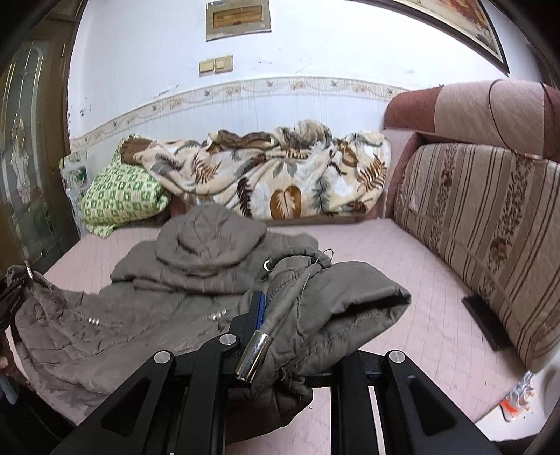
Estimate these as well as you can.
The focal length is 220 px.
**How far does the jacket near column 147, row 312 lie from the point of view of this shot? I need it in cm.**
Depth: 33.9 centimetres.

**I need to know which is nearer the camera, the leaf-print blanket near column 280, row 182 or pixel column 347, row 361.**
Pretty sure it's pixel column 347, row 361.

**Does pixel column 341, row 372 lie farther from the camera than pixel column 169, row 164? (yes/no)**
no

